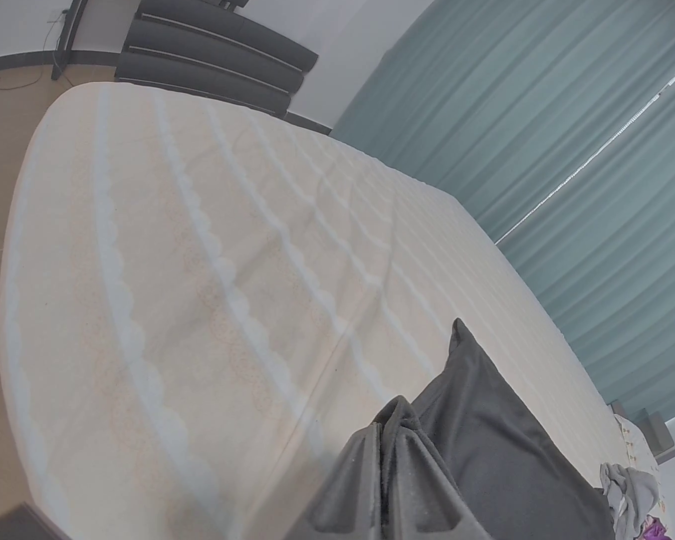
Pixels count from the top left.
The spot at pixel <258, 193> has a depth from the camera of 12 inches.
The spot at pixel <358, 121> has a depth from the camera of 79 inches.
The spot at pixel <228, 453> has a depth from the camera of 5 inches.
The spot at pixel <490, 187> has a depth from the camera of 54 inches.
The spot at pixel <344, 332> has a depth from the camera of 9 inches.
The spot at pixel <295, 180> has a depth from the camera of 14 inches.
